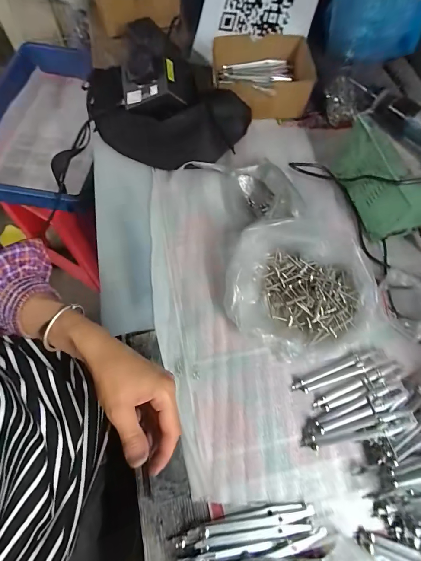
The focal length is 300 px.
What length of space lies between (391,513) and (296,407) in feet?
0.44

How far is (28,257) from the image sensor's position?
32.2 centimetres

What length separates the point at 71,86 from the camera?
76.9cm

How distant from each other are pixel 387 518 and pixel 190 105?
56.0cm

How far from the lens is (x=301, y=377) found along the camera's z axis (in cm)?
37.6

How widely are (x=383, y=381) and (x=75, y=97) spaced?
892mm

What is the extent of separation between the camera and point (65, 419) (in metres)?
0.37

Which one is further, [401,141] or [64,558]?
[401,141]

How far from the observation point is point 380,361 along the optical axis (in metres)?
0.38

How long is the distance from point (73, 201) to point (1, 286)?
31.9cm

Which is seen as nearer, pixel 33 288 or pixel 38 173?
pixel 33 288

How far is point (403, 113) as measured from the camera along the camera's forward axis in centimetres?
38.0

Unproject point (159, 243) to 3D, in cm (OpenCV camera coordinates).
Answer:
(-7.3, -5.3, 43.5)

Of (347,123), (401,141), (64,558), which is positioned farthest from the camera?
(347,123)

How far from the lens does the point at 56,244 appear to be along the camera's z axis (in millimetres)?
1082

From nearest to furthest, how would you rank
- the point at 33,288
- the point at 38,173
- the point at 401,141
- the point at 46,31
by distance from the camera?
the point at 33,288 → the point at 401,141 → the point at 38,173 → the point at 46,31

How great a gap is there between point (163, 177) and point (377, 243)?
0.34m

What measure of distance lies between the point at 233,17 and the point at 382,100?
0.34 m

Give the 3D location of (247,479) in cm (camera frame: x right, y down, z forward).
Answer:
(4.0, 21.8, 33.3)

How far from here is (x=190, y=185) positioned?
485 millimetres

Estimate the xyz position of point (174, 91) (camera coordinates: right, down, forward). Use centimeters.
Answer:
(-4.8, -25.2, 40.6)

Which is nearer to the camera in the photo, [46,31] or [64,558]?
[64,558]

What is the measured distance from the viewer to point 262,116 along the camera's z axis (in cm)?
53.8
